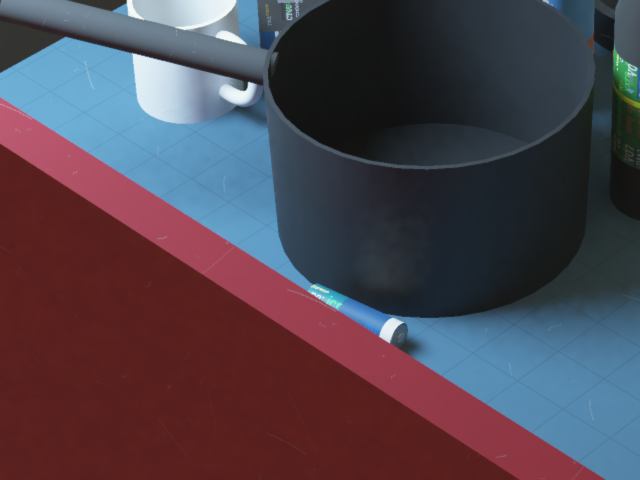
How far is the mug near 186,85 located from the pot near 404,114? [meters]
0.14 m

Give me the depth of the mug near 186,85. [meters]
1.77 m

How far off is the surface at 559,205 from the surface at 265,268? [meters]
0.63 m

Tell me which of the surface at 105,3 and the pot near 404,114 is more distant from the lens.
the surface at 105,3

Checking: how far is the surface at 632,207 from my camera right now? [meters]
1.69 m

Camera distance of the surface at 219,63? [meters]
1.65 m

